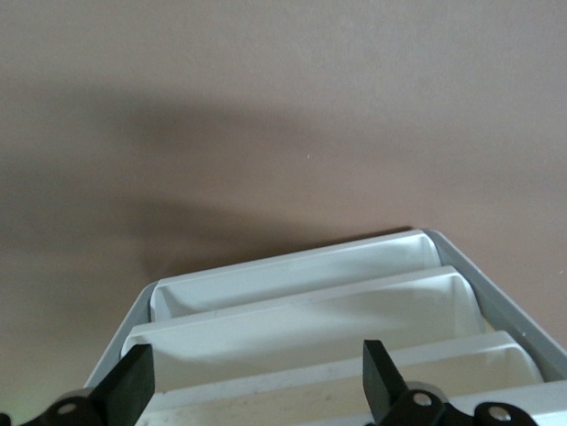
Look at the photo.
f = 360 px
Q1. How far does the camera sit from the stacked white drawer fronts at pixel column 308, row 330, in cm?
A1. 26.8

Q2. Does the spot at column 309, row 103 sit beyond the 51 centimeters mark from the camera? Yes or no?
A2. No.

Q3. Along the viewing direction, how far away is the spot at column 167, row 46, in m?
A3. 0.268

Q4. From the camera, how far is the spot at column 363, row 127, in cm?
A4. 29.8

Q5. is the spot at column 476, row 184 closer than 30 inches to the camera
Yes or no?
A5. Yes.

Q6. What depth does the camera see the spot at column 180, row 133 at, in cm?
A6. 29.3

